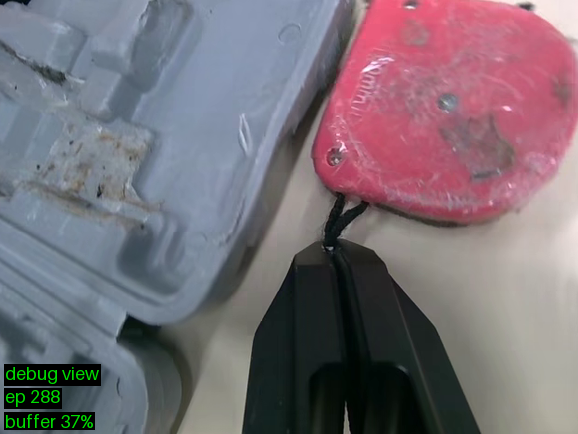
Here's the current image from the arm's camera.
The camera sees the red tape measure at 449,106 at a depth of 8.5 cm.
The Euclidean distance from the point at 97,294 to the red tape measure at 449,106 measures 10.0 cm.
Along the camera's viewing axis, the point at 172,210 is 11.0 cm out.
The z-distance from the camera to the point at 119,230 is 9.9 cm.
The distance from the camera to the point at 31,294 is 10.5 cm.
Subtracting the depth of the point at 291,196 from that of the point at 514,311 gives -2.2 cm.
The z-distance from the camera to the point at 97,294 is 9.6 cm.
